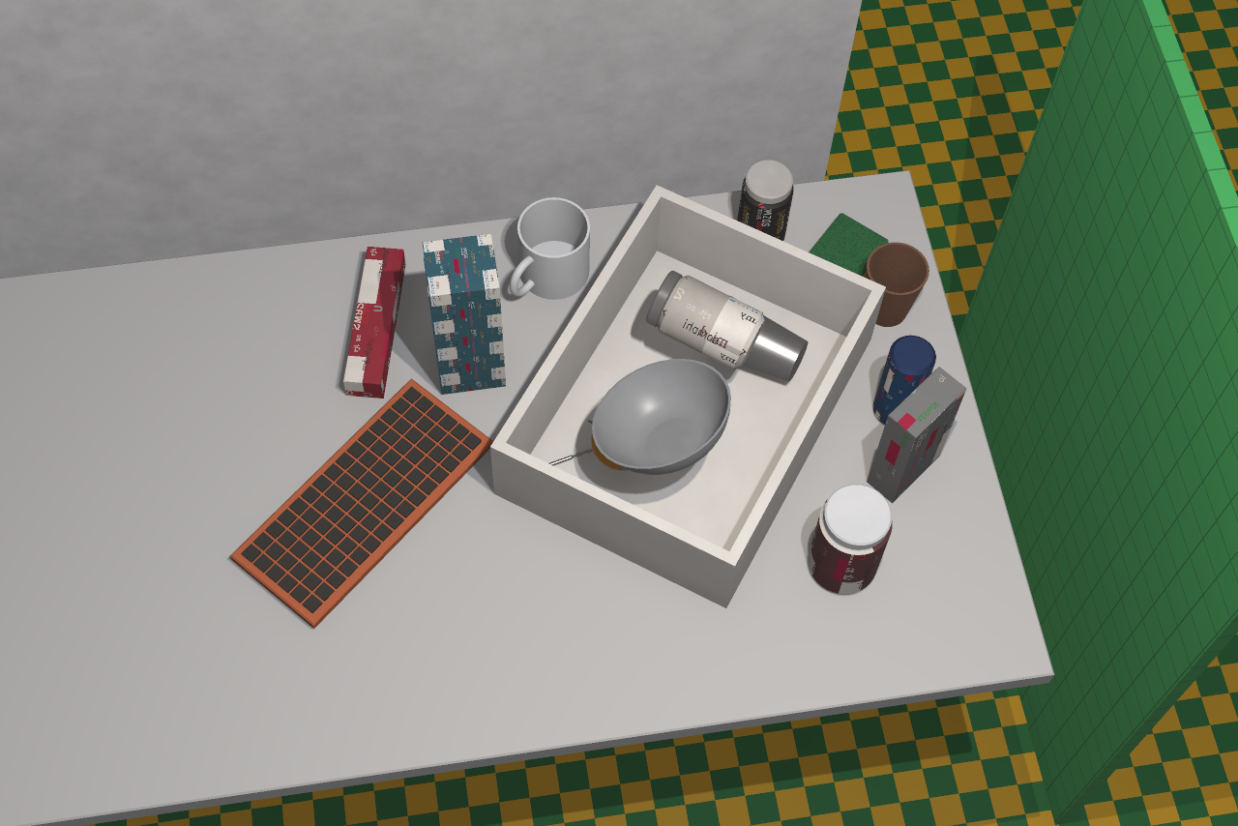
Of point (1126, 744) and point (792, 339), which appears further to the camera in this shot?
point (1126, 744)

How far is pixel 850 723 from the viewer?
2.67 m

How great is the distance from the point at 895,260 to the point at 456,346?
544 millimetres

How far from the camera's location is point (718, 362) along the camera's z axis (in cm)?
218.3

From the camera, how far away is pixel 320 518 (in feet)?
6.75

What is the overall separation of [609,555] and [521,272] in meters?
0.36

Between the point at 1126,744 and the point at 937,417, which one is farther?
the point at 1126,744

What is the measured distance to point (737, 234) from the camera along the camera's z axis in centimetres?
214.0

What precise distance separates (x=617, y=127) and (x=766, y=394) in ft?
2.17

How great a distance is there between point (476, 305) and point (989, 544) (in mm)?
649

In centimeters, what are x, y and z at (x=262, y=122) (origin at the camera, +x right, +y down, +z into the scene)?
(-49.7, -40.5, 252.1)

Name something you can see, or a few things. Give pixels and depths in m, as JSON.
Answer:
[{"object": "box", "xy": [374, 322], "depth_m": 2.160}]

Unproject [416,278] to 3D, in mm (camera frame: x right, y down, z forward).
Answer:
(-250, -167, 2233)

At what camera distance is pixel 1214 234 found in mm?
1831

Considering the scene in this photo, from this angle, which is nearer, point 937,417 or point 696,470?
point 937,417

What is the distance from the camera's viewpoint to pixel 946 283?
303.9 centimetres

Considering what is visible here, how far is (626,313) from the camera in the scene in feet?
7.26

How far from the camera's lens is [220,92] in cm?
245.1
